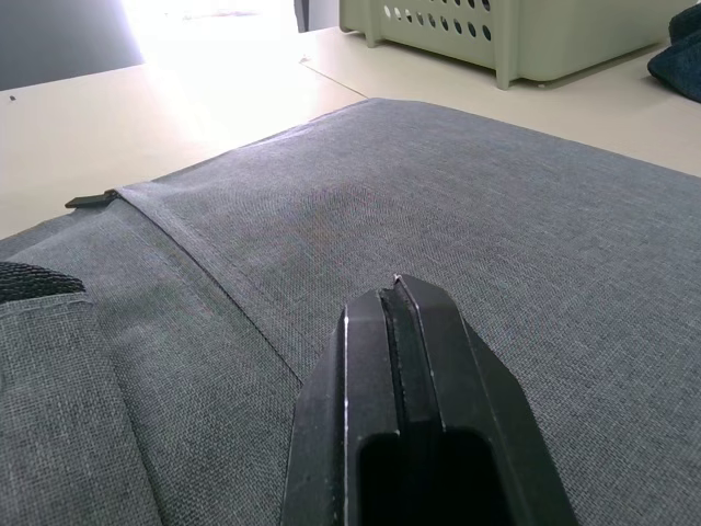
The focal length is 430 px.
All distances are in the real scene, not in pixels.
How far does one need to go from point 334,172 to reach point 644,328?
0.464 feet

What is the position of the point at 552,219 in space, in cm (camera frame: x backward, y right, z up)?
(-16.2, 7.6, 1.6)

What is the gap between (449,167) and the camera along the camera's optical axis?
0.203m

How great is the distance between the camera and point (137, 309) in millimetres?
137

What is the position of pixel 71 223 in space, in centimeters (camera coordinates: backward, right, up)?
(-20.8, -13.8, 1.9)

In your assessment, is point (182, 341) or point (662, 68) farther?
point (662, 68)

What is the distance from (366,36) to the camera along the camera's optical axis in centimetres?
53.2

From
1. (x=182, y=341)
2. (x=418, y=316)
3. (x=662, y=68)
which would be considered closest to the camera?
(x=418, y=316)

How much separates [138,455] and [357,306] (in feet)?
0.198

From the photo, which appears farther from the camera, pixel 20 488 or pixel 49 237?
pixel 49 237

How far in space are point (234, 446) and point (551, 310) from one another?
0.092 metres

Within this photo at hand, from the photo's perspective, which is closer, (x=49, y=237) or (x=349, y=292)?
(x=349, y=292)

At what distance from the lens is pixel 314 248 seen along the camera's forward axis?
0.156m

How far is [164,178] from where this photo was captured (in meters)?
0.241

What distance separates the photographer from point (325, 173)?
0.208m

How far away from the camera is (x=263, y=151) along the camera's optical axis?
24.3 cm

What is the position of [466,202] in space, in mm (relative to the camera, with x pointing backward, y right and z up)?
(-175, 46, 24)

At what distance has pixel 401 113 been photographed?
0.907 feet

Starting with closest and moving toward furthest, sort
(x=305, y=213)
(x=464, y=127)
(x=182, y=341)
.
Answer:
1. (x=182, y=341)
2. (x=305, y=213)
3. (x=464, y=127)

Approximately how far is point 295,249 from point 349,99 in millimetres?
276

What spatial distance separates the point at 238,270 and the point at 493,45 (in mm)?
350

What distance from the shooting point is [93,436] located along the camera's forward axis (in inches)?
3.58

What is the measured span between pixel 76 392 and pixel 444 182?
15.4cm
